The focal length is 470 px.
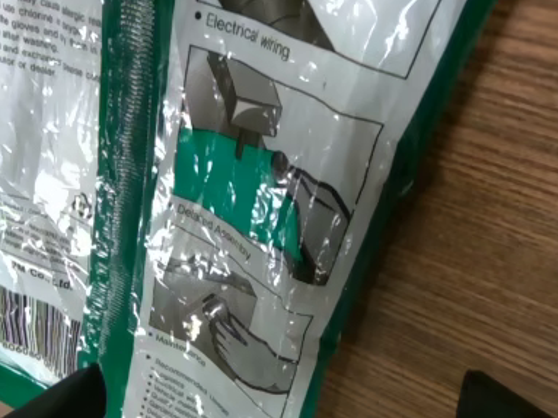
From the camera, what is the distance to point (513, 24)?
8.7cm

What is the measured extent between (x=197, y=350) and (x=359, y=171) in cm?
7.3

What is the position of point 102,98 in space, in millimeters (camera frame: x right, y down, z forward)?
(-45, -28, 121)

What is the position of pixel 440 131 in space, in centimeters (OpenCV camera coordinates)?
(3.4, -1.6, 9.9)

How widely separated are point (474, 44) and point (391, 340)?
7.4 cm

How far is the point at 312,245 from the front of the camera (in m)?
0.103

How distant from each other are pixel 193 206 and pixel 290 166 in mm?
30

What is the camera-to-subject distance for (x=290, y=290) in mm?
110

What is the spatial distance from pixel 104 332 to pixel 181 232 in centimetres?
5.5

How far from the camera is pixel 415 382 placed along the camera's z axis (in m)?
0.124

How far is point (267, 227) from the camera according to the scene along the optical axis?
0.357 ft

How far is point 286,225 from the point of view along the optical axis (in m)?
0.106

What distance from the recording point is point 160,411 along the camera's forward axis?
0.500 feet

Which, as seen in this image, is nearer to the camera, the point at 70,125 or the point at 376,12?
the point at 376,12

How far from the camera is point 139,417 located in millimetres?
159

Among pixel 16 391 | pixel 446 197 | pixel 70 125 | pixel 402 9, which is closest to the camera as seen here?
pixel 402 9

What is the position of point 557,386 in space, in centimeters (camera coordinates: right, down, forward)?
(6.5, 4.1, 10.7)

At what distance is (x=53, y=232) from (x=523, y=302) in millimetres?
133

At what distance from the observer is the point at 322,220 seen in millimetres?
101

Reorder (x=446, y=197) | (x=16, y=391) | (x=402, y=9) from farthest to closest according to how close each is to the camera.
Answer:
(x=16, y=391), (x=446, y=197), (x=402, y=9)

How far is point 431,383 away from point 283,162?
71 millimetres

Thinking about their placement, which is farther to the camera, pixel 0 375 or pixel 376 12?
pixel 0 375
